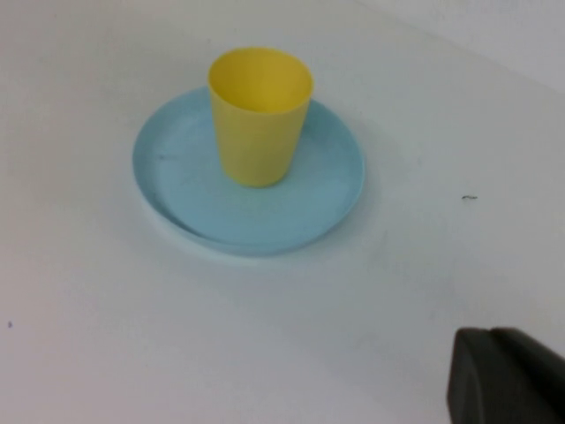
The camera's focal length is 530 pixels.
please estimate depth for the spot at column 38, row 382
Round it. ~32 centimetres
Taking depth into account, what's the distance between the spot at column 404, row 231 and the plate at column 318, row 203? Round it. ~7 centimetres
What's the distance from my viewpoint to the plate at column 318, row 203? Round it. ~42 centimetres
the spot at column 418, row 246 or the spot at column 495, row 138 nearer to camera the spot at column 418, row 246
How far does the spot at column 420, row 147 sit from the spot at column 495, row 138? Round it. ~7 centimetres
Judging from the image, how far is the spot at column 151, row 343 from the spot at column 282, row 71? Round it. ~22 centimetres
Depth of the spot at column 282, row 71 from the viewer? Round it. ~41 centimetres
